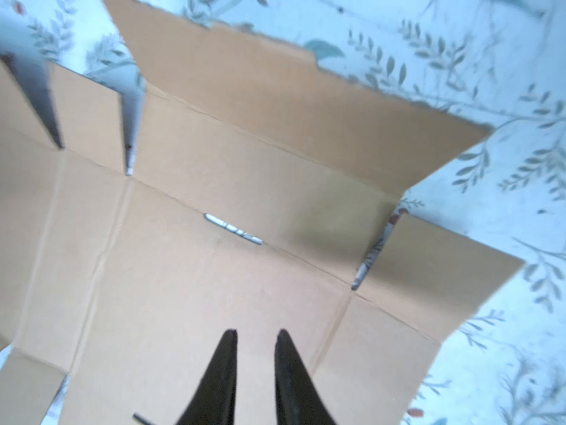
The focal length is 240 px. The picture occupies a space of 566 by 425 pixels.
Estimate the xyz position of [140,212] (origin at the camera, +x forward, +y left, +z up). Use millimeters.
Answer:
(150, 96, 0)

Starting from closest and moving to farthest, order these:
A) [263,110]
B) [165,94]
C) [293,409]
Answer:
[293,409], [263,110], [165,94]

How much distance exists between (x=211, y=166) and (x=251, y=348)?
0.365 ft

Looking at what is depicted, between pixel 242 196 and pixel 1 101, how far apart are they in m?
0.18

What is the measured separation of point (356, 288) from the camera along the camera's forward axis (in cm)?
14.5

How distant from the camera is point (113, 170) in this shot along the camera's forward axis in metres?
0.15

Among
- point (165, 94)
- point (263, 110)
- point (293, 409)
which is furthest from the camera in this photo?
point (165, 94)

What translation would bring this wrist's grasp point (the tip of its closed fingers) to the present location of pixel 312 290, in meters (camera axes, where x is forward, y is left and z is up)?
(0.051, -0.026, 0.006)

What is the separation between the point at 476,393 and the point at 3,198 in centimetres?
33.3

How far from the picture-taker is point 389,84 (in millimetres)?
133

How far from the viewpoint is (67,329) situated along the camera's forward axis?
0.534 feet

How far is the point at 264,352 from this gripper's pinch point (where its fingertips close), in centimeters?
6.6

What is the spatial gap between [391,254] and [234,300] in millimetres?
96

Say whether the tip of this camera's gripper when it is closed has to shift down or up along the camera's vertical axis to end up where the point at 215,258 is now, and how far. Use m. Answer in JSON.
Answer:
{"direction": "up", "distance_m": 0.022}

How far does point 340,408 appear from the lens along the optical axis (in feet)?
0.50

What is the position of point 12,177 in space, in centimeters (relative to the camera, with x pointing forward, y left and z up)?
(15.5, 20.1, 2.4)

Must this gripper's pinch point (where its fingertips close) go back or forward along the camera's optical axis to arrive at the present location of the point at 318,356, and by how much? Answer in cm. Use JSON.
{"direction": "forward", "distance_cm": 5.4}

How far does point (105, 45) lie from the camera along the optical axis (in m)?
0.14

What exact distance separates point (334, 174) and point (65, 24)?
200 millimetres

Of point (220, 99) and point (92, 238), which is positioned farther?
point (92, 238)

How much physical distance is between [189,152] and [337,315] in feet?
0.43

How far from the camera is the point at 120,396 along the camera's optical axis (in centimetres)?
16.4

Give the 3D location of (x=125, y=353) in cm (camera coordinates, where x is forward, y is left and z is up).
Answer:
(16.0, 11.3, -9.4)

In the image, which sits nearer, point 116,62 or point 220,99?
point 220,99

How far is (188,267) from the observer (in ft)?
0.50

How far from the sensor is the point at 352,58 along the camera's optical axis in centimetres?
13.3

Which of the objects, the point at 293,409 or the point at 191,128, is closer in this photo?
the point at 293,409
